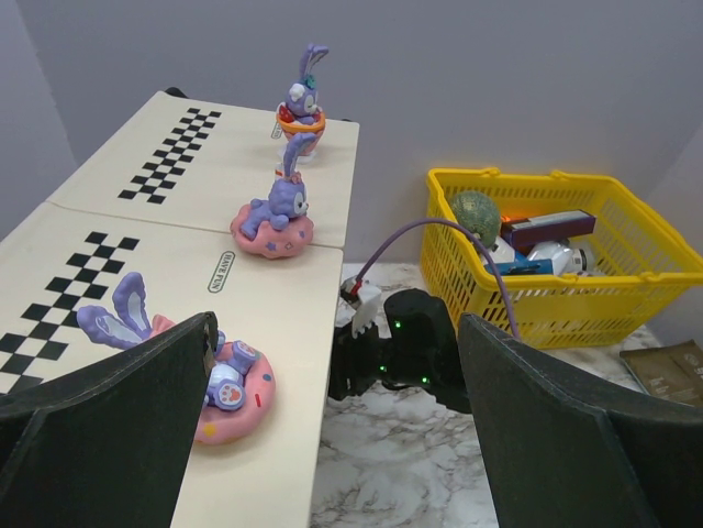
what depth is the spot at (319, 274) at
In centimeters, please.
approx. 33.1 cm
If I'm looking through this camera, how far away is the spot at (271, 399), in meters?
approx. 0.242 m
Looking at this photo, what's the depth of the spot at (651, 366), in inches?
approx. 32.7 in
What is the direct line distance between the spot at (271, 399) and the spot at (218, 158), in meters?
approx. 0.282 m
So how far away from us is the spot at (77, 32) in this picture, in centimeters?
approx. 60.1 cm
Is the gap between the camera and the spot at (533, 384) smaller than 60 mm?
no
